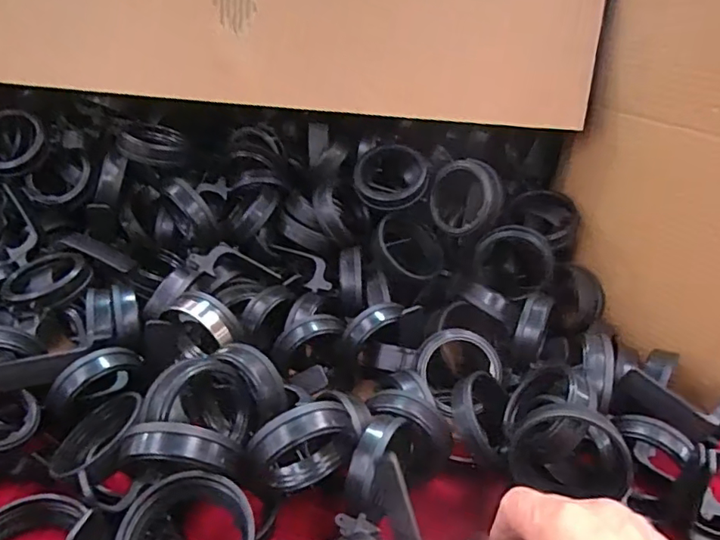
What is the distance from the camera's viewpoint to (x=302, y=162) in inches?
23.44

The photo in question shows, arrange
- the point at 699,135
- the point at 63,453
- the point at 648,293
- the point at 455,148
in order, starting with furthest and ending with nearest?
the point at 455,148 → the point at 648,293 → the point at 699,135 → the point at 63,453

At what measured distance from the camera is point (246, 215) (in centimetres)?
52.9

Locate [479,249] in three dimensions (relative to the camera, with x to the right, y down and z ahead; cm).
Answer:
(11.1, -1.9, 51.9)

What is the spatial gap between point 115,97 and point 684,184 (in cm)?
54.9

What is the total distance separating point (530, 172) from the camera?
0.629 metres

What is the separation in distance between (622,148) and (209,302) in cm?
38.7

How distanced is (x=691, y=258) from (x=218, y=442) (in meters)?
0.405

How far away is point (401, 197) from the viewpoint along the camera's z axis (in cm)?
53.4

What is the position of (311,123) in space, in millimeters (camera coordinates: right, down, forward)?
(-53, -158, 598)

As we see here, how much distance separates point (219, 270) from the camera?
51.3 cm

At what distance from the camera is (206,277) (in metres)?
0.494

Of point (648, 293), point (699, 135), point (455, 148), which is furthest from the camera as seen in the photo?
point (455, 148)

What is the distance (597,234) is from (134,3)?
0.501 metres

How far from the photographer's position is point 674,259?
0.483m

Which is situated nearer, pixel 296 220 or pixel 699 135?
pixel 699 135

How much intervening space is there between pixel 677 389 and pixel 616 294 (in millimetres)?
97

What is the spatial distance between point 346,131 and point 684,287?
350 millimetres

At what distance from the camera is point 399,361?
46.1 centimetres

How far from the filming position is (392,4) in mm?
531

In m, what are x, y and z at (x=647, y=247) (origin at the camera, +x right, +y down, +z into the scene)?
(0.257, -0.020, 0.502)

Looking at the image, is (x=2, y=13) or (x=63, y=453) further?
(x=2, y=13)
